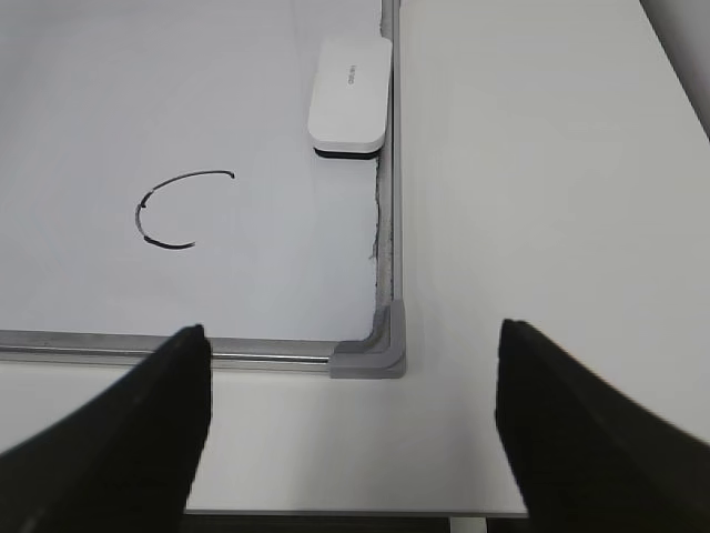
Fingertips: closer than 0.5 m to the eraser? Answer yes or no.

Yes.

